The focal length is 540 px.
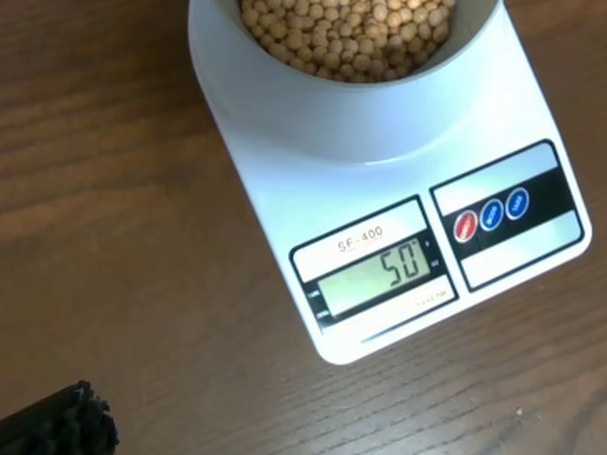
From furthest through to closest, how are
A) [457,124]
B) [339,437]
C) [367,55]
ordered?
[339,437], [457,124], [367,55]

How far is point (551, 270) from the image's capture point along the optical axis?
27.4 cm

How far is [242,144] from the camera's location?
0.827ft

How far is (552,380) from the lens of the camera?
0.887 feet

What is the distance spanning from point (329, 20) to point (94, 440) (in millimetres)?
182

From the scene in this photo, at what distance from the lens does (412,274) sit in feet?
0.842

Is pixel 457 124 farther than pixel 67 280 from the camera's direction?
No

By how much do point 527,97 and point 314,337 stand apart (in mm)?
156

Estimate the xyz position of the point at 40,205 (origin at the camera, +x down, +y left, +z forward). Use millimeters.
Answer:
(-10, 124, 274)

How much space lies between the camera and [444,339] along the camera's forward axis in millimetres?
272

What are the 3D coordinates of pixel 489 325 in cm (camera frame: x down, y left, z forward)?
(5.1, -9.7, 27.2)

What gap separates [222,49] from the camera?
23.0 cm

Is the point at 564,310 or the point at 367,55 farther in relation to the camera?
the point at 564,310

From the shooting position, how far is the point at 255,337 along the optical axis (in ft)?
0.891

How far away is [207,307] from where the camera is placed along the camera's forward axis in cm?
27.2

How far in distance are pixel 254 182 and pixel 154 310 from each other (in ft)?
0.266

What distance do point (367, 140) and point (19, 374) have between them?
0.645 feet

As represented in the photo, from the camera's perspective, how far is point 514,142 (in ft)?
0.839

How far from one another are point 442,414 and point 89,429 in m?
0.211

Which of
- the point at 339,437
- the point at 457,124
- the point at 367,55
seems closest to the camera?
the point at 367,55

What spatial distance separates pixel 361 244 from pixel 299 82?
82mm

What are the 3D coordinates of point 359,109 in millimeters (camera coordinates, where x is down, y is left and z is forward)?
(-47, -22, 213)
